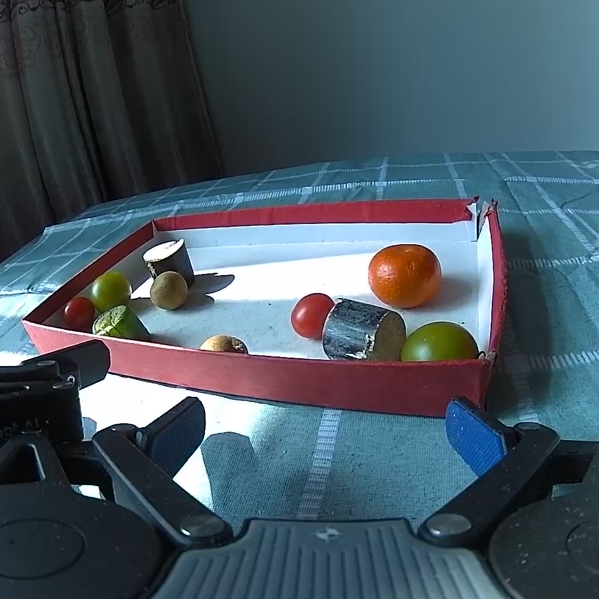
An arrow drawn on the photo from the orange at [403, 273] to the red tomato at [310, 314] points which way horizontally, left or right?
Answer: left
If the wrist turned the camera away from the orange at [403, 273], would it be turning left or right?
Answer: left
